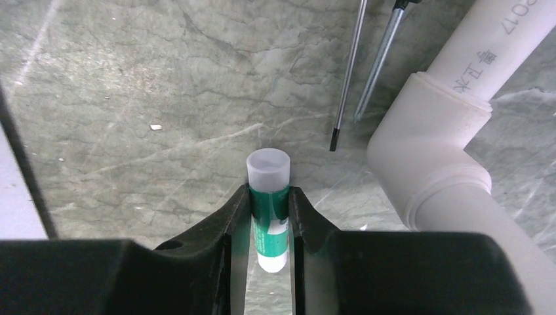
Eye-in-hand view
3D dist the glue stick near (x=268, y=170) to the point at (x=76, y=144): 8.7cm.
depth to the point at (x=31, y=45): 10.2cm.
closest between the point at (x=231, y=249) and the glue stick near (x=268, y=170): The point at (x=231, y=249).
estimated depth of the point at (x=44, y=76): 10.9cm.
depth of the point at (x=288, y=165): 13.1cm.
